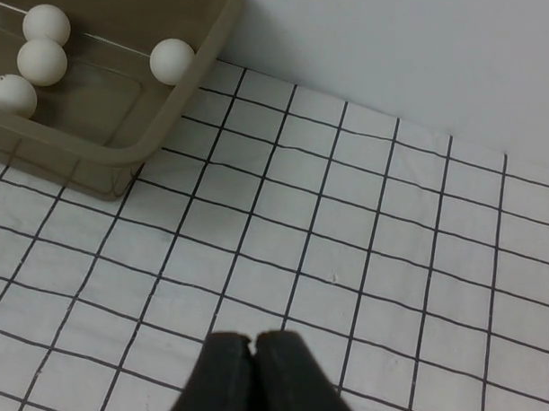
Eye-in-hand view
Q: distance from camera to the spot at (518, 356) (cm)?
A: 59.6cm
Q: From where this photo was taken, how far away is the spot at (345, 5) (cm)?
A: 65.6cm
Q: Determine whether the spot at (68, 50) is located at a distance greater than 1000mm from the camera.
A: No
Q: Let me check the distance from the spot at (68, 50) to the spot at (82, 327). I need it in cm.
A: 27.9cm
